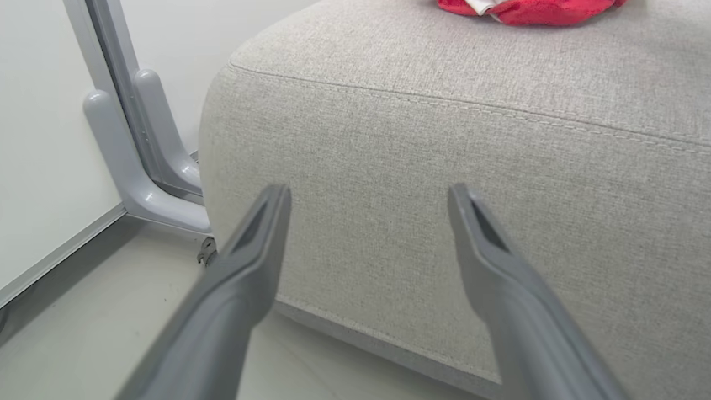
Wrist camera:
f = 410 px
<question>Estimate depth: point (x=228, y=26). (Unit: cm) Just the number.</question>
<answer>70.9</answer>
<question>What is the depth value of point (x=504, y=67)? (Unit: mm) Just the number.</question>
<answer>255</answer>
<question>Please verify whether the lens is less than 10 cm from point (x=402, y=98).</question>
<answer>No.</answer>
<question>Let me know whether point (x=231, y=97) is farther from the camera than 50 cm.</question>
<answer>No.</answer>
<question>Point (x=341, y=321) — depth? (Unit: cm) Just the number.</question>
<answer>38.4</answer>
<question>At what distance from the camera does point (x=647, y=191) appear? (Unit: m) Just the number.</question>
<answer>0.211</answer>
